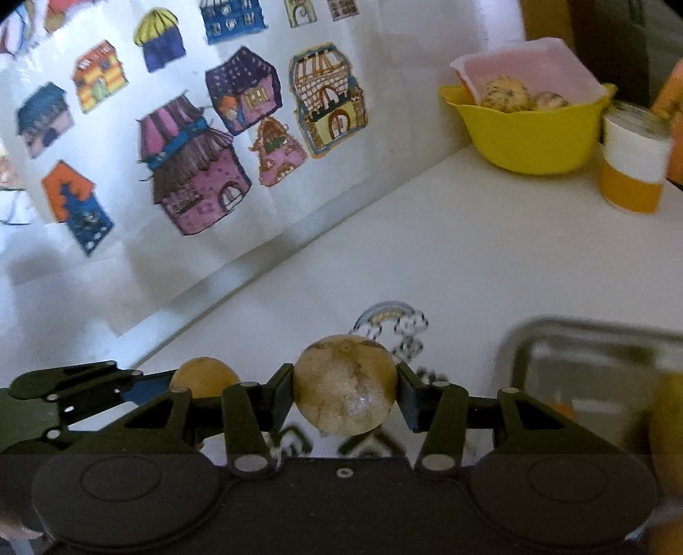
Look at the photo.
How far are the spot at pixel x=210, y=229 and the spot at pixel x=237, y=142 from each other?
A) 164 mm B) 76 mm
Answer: B)
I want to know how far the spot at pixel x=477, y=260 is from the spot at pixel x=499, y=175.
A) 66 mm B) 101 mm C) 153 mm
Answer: C)
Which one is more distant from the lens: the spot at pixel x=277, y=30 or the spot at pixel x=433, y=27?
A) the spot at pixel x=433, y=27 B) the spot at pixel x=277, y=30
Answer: A)
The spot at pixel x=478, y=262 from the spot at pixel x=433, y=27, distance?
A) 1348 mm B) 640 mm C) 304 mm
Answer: C)
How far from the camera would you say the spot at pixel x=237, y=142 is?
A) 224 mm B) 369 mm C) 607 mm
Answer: A)
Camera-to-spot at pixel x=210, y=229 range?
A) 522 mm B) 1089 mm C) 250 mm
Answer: C)
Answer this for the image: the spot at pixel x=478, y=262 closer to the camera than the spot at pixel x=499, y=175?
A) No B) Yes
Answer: B)
